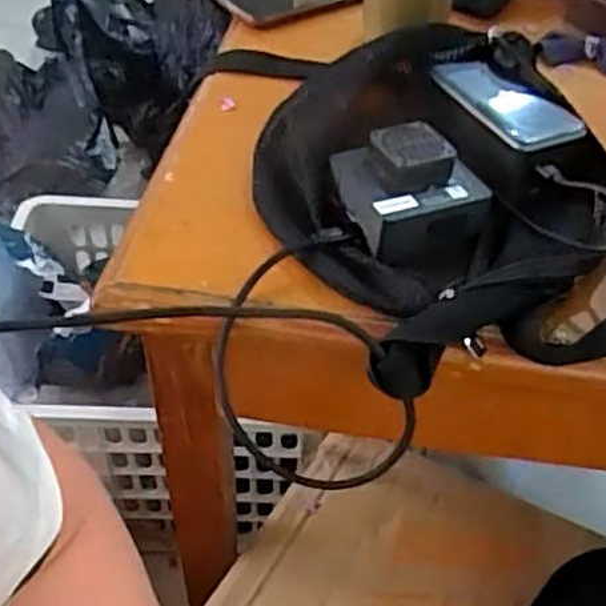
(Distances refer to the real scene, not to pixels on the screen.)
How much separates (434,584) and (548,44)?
0.439 meters

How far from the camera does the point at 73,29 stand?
1.625m

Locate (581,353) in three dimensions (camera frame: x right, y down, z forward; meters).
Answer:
(0.150, 0.028, 0.434)

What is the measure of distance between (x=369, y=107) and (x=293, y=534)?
34.8cm

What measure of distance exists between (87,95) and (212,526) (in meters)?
1.009

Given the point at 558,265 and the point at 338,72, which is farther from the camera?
the point at 338,72

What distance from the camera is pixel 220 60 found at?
654 millimetres

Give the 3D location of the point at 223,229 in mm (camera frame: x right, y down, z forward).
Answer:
(-47, -42, 494)

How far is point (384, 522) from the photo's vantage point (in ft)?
2.241

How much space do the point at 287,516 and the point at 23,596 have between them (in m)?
0.406

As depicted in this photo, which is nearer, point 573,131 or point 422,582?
point 573,131

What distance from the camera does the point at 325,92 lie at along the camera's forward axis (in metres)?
0.566

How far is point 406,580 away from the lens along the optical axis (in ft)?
2.090

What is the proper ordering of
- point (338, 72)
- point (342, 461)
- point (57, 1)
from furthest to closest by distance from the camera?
point (57, 1), point (342, 461), point (338, 72)

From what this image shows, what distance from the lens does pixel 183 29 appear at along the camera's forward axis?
5.141ft

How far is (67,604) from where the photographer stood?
30.2 centimetres

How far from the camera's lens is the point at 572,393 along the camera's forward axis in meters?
0.451

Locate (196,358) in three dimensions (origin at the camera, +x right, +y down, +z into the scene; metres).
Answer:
(-0.066, 0.036, 0.511)

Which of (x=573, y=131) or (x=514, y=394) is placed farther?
(x=573, y=131)

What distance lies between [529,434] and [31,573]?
0.316 m

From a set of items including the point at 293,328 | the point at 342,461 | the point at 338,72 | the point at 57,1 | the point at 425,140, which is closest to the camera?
the point at 293,328

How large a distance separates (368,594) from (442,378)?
0.840 ft

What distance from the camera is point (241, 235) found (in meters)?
0.489
